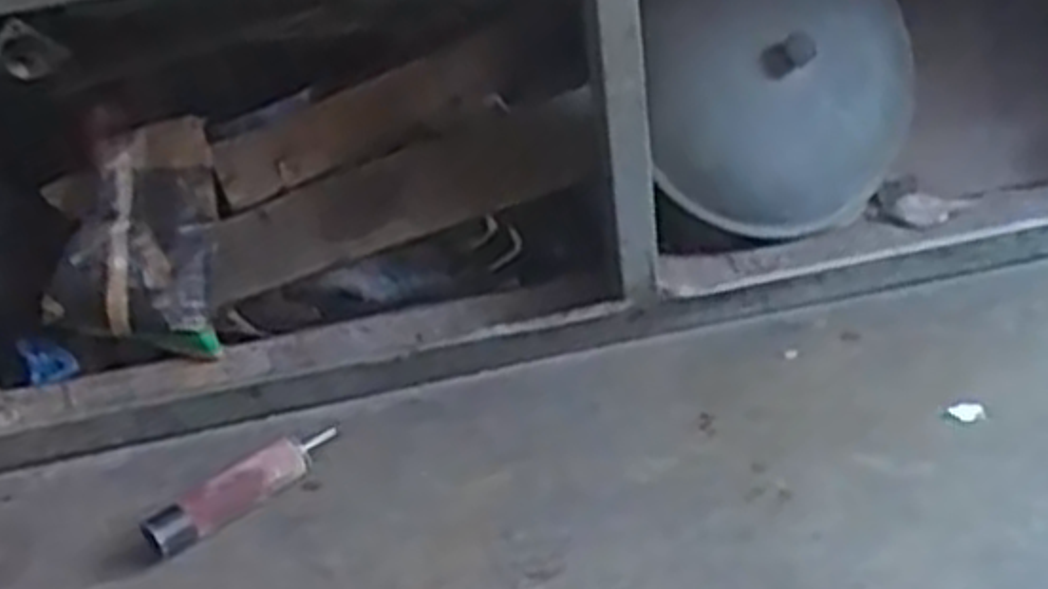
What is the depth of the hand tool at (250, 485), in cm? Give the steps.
Opposite edges: (148, 545), (337, 432)
Real size parallel to the image plane ≈ 16.7 cm
Apparent size = √((337 - 148)² + (545 - 432)²) = 220 px
Focal length ≈ 1350 px
Distance = focal length × real size / apparent size = 1350 × 16.7 / 220 = 102.5 cm
